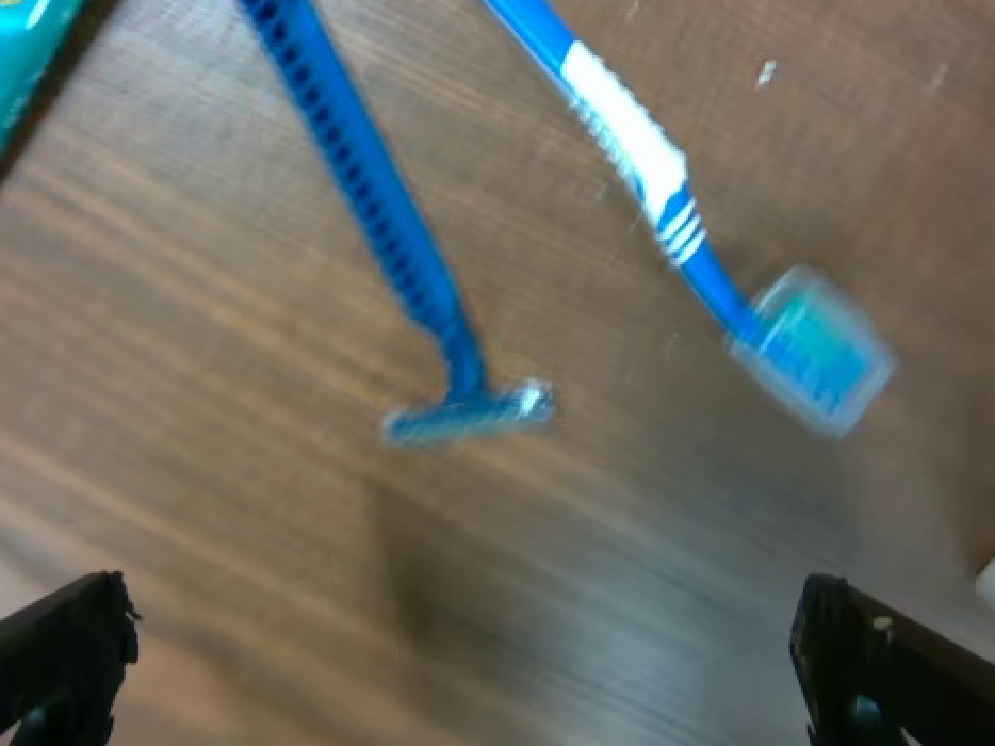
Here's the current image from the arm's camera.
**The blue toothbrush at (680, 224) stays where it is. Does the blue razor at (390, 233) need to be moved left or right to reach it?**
right

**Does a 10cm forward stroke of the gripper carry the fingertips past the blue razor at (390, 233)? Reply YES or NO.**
YES

